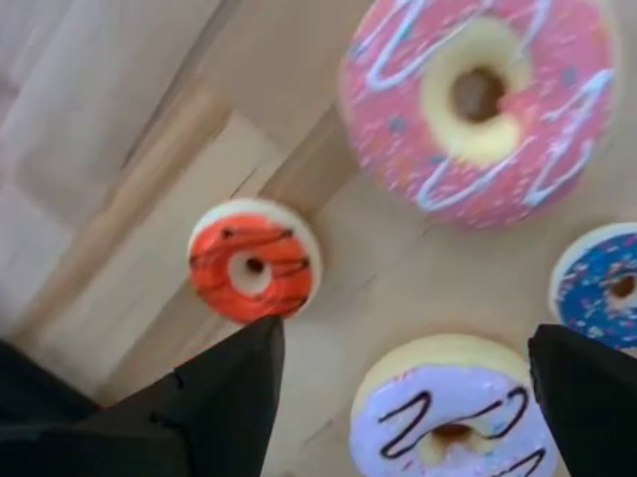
distance from camera to the pink donut seen at x=479, y=106:
152 millimeters
gripper lateral delta to the pink donut seen at x=479, y=106:
right by 26 millimeters
up/down move to align with the pink donut seen at x=479, y=106 (tool frame):
up by 51 millimeters
